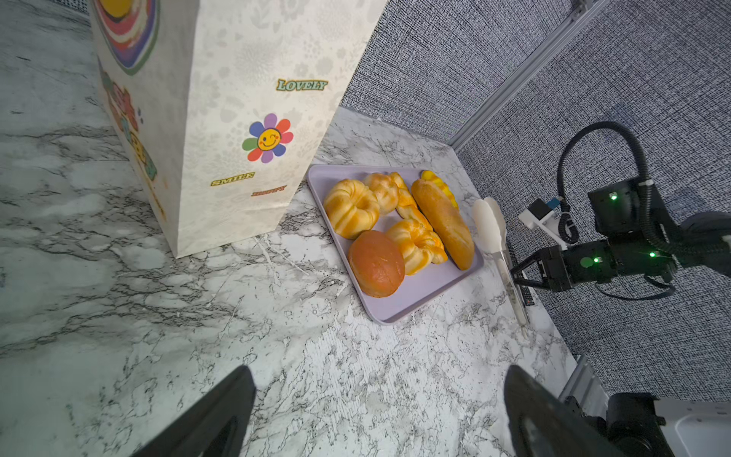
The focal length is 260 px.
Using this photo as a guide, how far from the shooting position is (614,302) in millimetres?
651

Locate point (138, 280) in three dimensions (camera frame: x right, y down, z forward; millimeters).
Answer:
(-212, 38, 226)

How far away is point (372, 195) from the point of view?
41.1cm

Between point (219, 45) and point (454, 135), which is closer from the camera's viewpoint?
point (219, 45)

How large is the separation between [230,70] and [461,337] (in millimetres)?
460

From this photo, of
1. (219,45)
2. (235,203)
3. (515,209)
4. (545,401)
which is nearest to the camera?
(545,401)

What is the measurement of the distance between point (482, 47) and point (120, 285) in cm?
80.8

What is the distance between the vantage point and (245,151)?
19.1 cm

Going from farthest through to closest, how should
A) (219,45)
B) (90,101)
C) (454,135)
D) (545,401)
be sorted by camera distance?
(454,135), (90,101), (219,45), (545,401)

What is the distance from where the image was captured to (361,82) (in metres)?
0.58

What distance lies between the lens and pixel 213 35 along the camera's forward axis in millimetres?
121

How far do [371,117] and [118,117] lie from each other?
20.29 inches

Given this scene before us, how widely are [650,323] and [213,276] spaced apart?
91.0cm

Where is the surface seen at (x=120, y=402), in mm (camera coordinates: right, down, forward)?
(-189, 116, 187)

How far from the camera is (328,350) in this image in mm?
297

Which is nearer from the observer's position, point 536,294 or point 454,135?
point 536,294

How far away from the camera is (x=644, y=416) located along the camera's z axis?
376 millimetres

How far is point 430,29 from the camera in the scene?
54.8cm

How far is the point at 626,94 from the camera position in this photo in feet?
2.00

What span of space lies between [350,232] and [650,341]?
2.533ft

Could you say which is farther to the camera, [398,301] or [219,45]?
[398,301]

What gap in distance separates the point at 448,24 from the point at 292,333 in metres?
0.65

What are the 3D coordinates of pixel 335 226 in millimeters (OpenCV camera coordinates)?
(-58, -11, 378)
